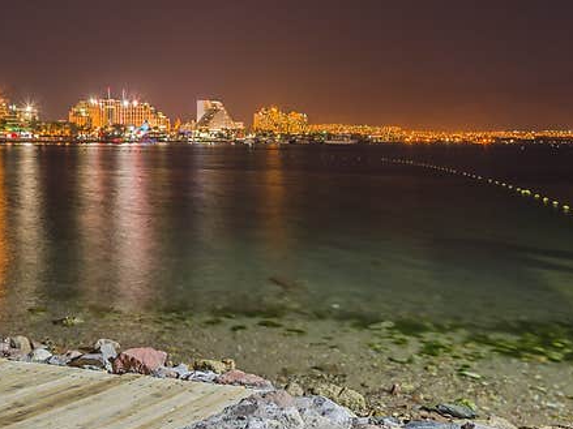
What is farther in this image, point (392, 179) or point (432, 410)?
point (392, 179)

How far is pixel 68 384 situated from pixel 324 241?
2193cm

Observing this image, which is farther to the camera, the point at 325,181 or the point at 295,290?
the point at 325,181

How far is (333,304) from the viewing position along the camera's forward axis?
16126 mm

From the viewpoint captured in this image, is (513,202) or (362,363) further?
(513,202)

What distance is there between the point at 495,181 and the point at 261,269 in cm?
5712

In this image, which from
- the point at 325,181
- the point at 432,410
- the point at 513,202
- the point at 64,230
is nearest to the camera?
the point at 432,410

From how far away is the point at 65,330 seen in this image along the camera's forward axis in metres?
12.9

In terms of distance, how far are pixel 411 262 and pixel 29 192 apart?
32.4 meters

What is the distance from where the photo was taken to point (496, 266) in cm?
2285

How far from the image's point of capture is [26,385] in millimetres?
5950

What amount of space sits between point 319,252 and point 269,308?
31.1 feet

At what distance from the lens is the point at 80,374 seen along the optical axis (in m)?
6.38

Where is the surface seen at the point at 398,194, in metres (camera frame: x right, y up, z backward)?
(8.20, 1.38, -54.95)

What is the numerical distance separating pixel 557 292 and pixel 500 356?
695 centimetres

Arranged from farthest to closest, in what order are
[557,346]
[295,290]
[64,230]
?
1. [64,230]
2. [295,290]
3. [557,346]

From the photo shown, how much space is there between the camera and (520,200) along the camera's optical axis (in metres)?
52.5

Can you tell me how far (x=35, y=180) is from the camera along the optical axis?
58.3 metres

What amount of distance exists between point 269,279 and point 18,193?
1274 inches

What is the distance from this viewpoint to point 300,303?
16087mm

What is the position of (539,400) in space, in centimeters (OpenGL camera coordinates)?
(351, -264, -1043)

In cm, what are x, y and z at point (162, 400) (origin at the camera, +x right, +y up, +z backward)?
(-106, -160, -586)

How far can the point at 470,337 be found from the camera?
13.8 m
